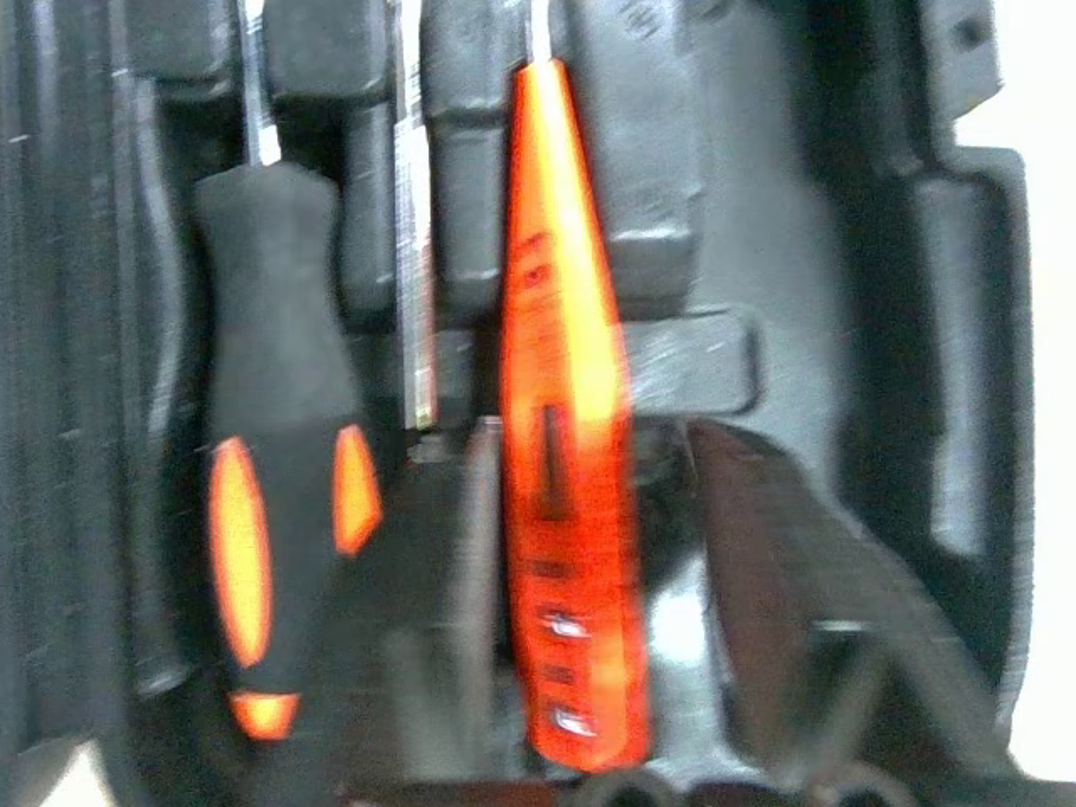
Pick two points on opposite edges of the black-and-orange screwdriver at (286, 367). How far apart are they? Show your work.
Real size: about 2.2 cm
Opposite edges: (214, 371), (352, 365)
Size in the image = sqrt((352 - 214)^2 + (371 - 365)^2) = 138 px
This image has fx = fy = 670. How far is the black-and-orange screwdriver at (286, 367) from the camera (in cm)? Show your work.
Depth = focal length * real size / size in the image = 670 * 2.2 / 138 = 10.7 cm
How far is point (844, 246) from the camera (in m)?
0.137
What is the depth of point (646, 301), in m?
0.116
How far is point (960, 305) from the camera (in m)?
0.111
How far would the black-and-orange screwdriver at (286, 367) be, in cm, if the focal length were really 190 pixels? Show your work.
Depth = focal length * real size / size in the image = 190 * 2.2 / 138 = 3.0 cm
